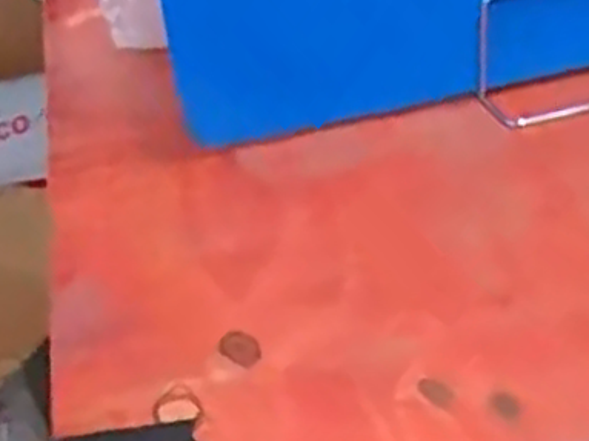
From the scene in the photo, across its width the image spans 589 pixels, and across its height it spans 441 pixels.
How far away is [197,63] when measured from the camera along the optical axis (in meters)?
0.688

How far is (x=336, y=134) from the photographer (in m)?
0.694

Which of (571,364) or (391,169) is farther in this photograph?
(391,169)

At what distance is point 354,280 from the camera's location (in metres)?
0.566

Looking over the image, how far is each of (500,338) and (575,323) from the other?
1.69 inches

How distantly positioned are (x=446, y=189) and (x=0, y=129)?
1.091m

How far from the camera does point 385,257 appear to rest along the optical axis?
576 mm

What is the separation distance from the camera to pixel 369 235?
59.4cm

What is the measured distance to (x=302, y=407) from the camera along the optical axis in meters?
0.483

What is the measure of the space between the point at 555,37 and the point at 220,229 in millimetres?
282

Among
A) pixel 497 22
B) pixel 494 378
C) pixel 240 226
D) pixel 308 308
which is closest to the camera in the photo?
pixel 494 378

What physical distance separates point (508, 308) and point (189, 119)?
28.3cm

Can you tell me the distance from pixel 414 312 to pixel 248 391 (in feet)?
0.337

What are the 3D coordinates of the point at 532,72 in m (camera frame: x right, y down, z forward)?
(0.172, -0.106, 0.721)

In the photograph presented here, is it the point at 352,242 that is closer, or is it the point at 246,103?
the point at 352,242

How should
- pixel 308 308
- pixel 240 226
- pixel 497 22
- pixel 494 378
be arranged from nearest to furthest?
pixel 494 378
pixel 308 308
pixel 240 226
pixel 497 22

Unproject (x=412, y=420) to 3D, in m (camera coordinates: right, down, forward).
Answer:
(0.057, 0.095, 0.472)

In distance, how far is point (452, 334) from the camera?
51.8 cm

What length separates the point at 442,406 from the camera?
0.478 metres

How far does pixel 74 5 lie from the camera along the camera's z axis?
39.62 inches

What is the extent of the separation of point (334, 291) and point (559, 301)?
0.123 metres

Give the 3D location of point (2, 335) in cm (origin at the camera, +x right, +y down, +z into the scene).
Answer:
(-48.3, 19.1, 165.0)

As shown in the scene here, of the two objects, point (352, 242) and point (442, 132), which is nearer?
point (352, 242)
